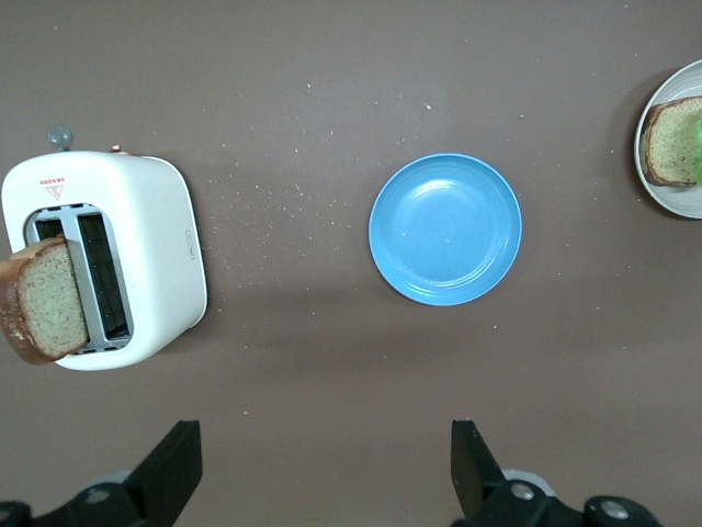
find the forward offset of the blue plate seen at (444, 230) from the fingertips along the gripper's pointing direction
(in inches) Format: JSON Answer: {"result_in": 16.2}
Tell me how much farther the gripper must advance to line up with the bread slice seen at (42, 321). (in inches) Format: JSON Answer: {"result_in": 8.2}
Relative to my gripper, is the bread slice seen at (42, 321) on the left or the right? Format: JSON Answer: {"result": "left"}
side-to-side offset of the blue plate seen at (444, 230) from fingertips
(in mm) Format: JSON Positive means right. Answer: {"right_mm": 130}
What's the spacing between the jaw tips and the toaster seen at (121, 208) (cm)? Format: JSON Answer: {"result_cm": 34.7}
